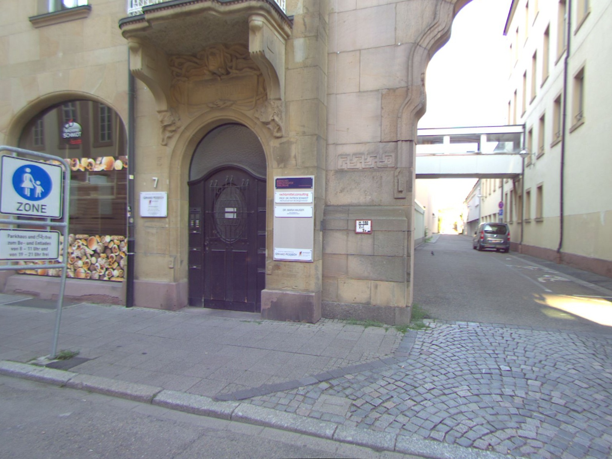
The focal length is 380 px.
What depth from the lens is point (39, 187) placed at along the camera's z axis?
431 centimetres

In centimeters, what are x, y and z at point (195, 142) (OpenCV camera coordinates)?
(-189, -143, 656)

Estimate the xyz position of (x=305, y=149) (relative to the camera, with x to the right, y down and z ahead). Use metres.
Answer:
(0.00, -1.10, 5.41)

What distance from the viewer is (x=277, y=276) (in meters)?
5.62

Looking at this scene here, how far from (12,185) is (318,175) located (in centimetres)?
363

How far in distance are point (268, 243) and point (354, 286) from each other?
142cm

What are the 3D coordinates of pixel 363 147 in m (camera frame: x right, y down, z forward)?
(0.85, -1.16, 5.53)

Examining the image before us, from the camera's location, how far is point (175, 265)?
6434 mm

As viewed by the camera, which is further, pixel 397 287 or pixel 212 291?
pixel 212 291

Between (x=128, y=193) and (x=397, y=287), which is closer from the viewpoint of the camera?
(x=397, y=287)

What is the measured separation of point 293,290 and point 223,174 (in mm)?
2229

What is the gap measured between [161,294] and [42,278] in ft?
9.58

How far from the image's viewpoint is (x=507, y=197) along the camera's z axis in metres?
25.9

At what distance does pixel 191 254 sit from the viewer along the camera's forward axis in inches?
257

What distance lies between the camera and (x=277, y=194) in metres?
5.58

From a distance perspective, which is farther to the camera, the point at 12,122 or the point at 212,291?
the point at 12,122

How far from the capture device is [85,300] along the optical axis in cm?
694

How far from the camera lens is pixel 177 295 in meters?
6.43

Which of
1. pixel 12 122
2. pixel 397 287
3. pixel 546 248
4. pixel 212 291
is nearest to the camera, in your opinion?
pixel 397 287

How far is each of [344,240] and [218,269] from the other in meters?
2.23

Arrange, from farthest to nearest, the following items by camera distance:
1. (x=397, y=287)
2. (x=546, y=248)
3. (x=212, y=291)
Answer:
(x=546, y=248), (x=212, y=291), (x=397, y=287)

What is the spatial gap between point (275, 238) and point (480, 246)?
836 inches

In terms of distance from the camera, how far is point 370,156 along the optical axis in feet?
18.0
